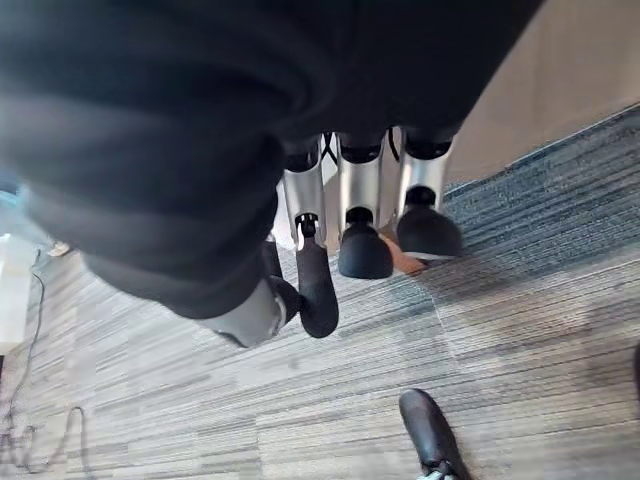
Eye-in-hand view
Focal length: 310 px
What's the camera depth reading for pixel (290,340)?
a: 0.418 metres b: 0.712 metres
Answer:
b: 0.712 metres
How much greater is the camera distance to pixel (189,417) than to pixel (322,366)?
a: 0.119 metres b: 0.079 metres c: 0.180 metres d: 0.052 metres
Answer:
c: 0.180 metres
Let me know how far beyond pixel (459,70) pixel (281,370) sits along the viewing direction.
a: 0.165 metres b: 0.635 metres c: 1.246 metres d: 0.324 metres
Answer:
b: 0.635 metres
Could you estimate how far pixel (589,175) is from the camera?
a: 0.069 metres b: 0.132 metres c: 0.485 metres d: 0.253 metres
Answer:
c: 0.485 metres
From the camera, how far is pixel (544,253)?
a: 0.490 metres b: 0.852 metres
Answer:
a: 0.490 metres
